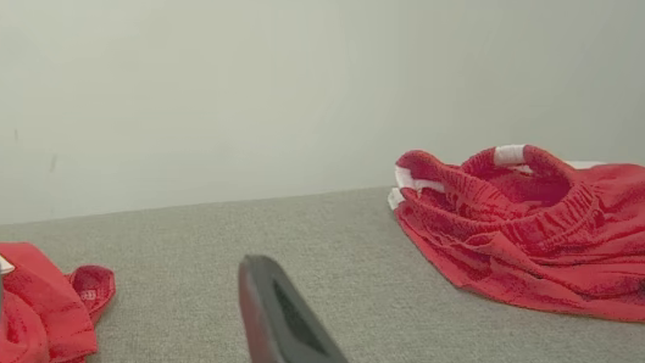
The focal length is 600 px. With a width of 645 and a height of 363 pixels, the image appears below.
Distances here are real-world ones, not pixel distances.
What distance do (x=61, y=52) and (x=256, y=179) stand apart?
0.24m

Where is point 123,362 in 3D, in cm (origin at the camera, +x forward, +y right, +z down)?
(27.2, -9.5, 8.8)

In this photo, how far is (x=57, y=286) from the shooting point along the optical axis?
25.5 centimetres

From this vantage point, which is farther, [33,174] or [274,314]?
[33,174]

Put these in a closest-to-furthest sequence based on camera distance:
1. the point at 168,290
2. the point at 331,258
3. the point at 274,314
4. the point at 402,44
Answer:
the point at 274,314, the point at 168,290, the point at 331,258, the point at 402,44

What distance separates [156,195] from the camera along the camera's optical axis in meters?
0.63

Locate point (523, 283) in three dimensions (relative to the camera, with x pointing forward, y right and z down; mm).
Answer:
(348, 102, 55)

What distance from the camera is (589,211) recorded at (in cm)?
36.1

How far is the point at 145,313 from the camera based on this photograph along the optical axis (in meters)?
0.31

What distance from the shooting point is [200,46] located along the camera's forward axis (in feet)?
1.95

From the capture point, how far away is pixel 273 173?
65.1 cm

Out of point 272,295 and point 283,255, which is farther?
point 283,255

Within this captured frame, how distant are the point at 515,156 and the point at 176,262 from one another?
221mm

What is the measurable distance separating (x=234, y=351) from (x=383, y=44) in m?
0.42

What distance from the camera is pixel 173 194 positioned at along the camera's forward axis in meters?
0.63

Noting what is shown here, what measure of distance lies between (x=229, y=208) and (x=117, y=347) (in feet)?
0.64

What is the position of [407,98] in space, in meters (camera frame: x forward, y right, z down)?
(0.660, 0.079, -0.082)

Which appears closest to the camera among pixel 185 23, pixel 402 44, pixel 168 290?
pixel 168 290

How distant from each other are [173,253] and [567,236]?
0.725ft

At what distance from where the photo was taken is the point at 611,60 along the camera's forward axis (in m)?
0.70

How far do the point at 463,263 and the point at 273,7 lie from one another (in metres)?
0.34

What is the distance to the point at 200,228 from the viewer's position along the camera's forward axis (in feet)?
1.39

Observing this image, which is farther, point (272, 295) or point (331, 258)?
point (331, 258)
